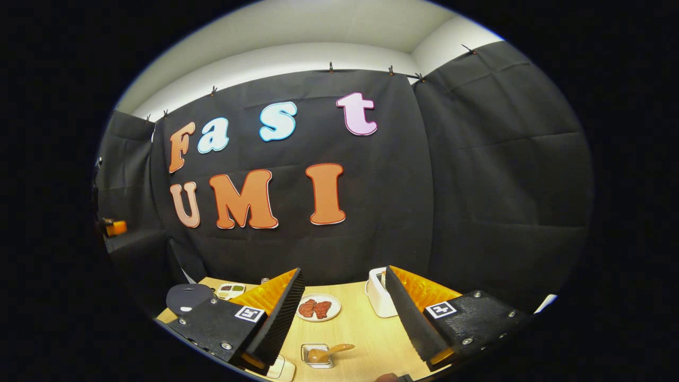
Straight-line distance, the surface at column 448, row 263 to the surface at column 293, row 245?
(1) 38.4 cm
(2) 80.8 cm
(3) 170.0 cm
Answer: 2
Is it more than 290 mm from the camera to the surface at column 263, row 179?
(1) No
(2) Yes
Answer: 2
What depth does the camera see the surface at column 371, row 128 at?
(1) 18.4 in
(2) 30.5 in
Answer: 2
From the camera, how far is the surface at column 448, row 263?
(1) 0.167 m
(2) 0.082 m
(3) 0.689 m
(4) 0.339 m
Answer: 3
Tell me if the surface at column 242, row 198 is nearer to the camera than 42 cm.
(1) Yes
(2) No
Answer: 2
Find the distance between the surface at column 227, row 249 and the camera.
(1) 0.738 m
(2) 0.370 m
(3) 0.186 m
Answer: 1
